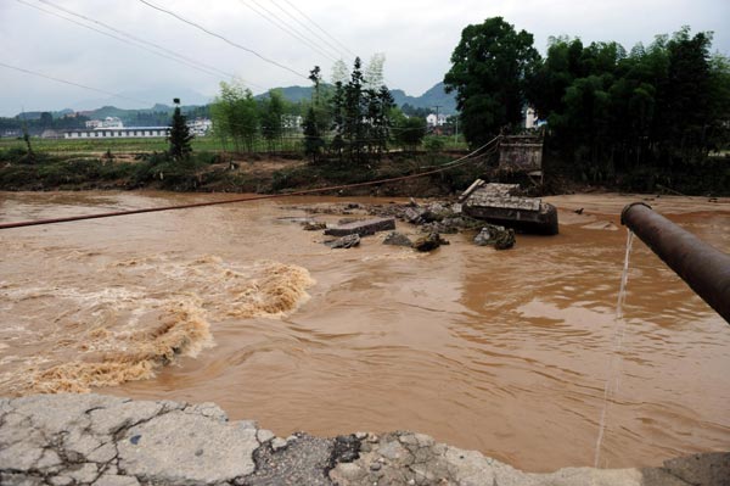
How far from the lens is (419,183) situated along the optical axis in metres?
24.2

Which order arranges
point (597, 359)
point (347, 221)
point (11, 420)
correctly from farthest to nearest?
point (347, 221)
point (597, 359)
point (11, 420)

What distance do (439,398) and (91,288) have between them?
7156mm

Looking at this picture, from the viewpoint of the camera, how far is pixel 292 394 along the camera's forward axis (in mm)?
4512

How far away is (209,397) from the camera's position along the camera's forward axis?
442cm

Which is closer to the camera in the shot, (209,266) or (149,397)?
(149,397)

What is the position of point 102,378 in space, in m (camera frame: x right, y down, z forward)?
(-2.86, 1.47, 4.86)

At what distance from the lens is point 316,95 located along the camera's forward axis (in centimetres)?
3519

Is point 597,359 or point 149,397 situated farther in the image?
point 597,359

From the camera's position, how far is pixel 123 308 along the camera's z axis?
7219 millimetres

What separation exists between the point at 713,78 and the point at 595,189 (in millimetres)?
6817

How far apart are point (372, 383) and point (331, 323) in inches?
78.9

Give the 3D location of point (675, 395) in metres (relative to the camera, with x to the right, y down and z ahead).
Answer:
(3.22, 1.57, 4.61)

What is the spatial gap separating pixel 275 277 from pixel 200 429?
5.49m

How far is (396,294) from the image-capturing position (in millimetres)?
7996

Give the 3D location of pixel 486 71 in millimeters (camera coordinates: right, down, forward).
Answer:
(6172, -8746, 22719)

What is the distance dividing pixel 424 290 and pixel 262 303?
294 centimetres

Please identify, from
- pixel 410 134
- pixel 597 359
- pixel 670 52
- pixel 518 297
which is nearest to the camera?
pixel 597 359

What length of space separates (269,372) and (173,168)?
91.8 ft

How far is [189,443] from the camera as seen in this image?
327 centimetres

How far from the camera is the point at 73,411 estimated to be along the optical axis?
3.58 meters

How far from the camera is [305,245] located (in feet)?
40.7

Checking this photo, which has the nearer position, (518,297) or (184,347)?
(184,347)
